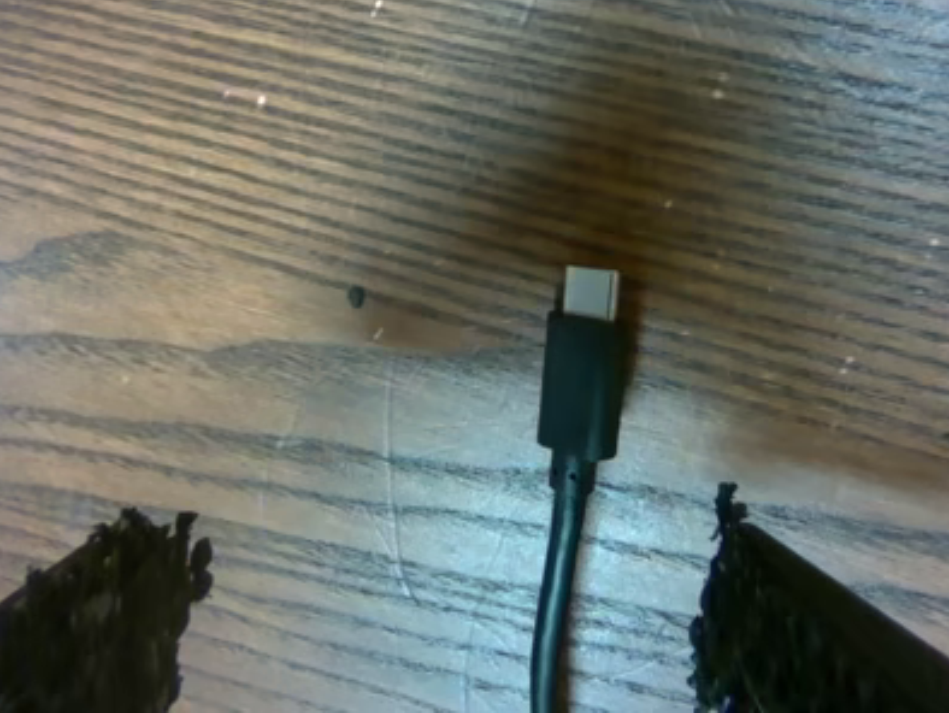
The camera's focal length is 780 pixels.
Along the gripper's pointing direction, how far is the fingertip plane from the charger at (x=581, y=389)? About 0.9 in
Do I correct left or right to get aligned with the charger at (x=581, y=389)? Right
